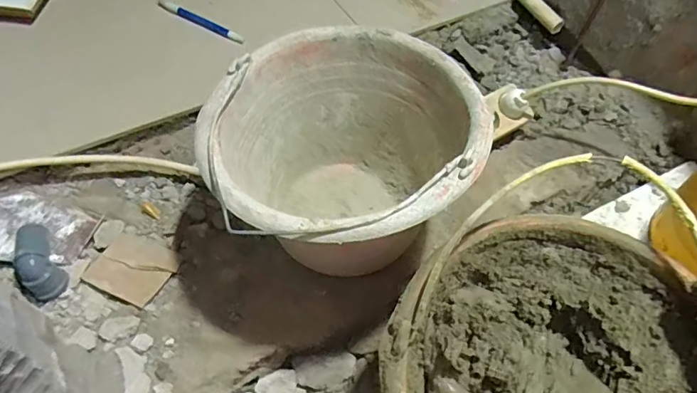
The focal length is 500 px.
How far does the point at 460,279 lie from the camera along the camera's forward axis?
16.60 inches

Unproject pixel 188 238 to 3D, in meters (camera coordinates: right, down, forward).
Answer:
(-0.177, 0.047, 0.548)

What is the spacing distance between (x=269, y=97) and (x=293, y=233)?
19.9cm

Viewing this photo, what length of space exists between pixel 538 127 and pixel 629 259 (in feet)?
1.021

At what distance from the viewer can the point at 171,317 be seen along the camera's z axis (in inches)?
19.20

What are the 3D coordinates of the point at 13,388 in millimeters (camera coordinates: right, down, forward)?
(-210, 120, 312)

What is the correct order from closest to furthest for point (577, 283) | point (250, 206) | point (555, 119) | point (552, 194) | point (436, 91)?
1. point (250, 206)
2. point (577, 283)
3. point (436, 91)
4. point (552, 194)
5. point (555, 119)

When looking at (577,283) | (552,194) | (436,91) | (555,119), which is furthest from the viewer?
(555,119)

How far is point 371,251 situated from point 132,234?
0.258 meters

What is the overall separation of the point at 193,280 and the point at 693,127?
0.653 m

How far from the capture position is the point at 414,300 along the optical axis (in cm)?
38.1

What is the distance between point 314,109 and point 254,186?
0.381ft

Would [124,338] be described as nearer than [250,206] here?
No

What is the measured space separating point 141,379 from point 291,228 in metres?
0.217

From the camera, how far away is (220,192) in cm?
37.7

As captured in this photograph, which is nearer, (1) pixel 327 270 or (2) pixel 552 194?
(1) pixel 327 270

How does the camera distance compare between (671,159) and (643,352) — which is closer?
(643,352)

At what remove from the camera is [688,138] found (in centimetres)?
66.3

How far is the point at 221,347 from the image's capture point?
1.553 feet

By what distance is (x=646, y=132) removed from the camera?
68.0 cm

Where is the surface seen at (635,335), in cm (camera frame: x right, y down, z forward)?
(22.6, 11.0, 39.3)

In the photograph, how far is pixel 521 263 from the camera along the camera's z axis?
17.00 inches

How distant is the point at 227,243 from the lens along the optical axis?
1.785ft
